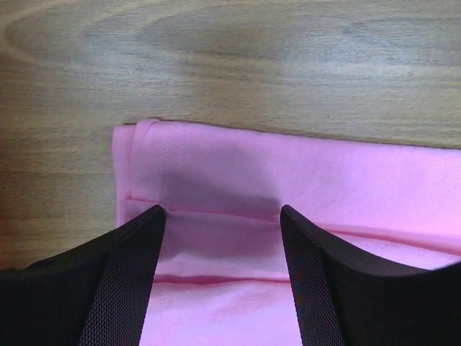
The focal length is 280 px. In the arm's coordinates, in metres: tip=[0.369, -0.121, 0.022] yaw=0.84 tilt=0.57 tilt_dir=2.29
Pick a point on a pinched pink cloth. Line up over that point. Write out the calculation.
Pinched pink cloth: pixel (223, 183)
Where the gripper would land: (219, 207)
Error right in the picture ~ 0.002 m
Error up in the picture ~ 0.014 m
Picture right, in the arm's axes = (cos(yaw), sin(yaw)) = (cos(0.84), sin(0.84)) = (0.667, 0.745)
Picture up, in the arm's axes = (-sin(yaw), cos(yaw)) = (-0.745, 0.667)
Move = error right * picture right + error up * picture up = 0.002 * (0.667, 0.745) + 0.014 * (-0.745, 0.667) = (-0.009, 0.011) m
Target = tip + move = (0.369, -0.121) + (-0.009, 0.011) = (0.360, -0.110) m
Distance to move = sqrt((-0.009)**2 + 0.011**2) = 0.014 m
Lined up to begin with (within 0.02 m)? 0.014 < 0.02, so yes
